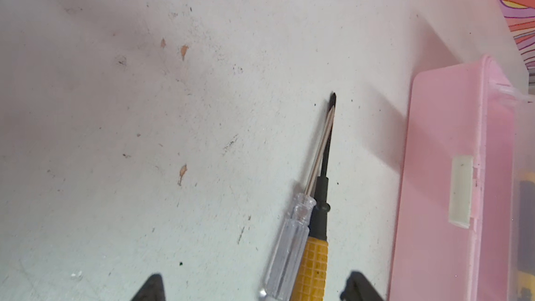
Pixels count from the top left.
Q1. Holding the gripper in place, would the thicker black-and-yellow handle at (x=307, y=300) need a rightward shift to come in line with it?
A1. nope

Q2. The thicker black-and-yellow handle at (x=307, y=300) is the target. Which way does the pink case at (x=449, y=281) have to move in the image to reach it, right or left?
A2. left

Q3. If the camera-carrying gripper advances 20 centimetres, do the fingertips stop short of the point even with the pink case at (x=449, y=281)?
A3. nope

